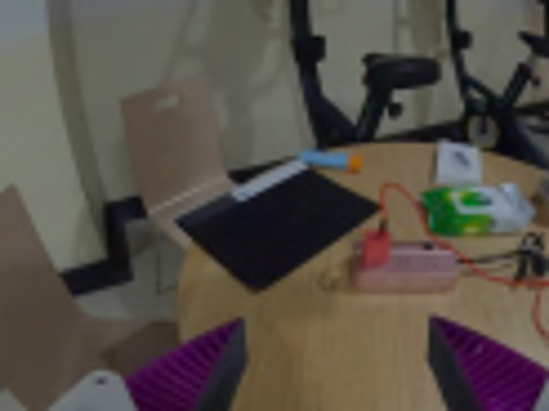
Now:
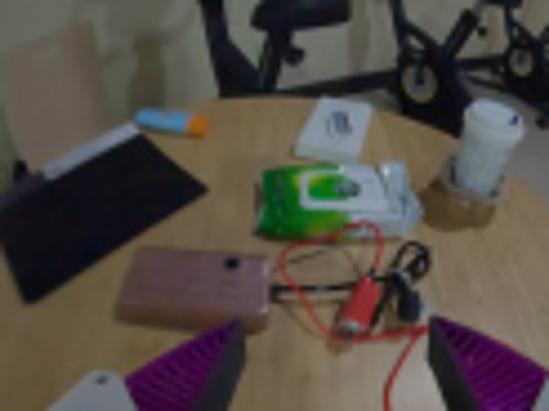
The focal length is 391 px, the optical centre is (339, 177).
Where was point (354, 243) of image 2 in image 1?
[495, 235]
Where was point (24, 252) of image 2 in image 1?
[238, 253]
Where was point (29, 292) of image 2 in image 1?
[254, 283]
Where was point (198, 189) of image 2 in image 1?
[374, 207]
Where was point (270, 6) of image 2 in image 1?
[378, 68]
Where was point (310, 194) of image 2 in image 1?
[462, 204]
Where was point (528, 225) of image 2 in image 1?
out of view
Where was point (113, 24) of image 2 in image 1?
[207, 80]
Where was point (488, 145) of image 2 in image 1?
out of view
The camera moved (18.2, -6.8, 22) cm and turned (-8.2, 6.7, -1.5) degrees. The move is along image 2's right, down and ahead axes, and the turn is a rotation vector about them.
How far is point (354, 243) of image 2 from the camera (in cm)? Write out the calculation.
In image 1: (495, 235)
Lens distortion: too large to triangulate
Depth by eye ≈ 49.7 cm
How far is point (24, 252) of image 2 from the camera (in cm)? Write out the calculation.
In image 1: (238, 253)
Lens distortion: too large to triangulate
Depth by eye ≈ 38.3 cm
